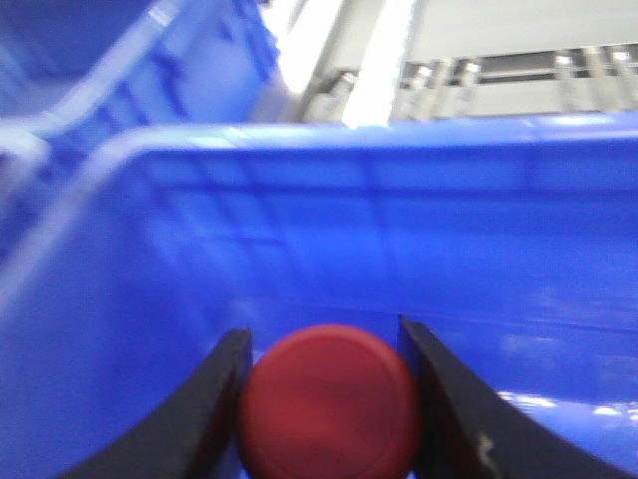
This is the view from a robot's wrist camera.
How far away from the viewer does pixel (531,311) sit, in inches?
11.6 in
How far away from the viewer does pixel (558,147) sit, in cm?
19.9 cm
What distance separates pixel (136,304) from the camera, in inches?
11.6 in
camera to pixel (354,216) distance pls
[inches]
10.6 in
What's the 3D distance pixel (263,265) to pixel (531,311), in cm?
17.4 cm
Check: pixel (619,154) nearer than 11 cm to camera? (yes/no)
no
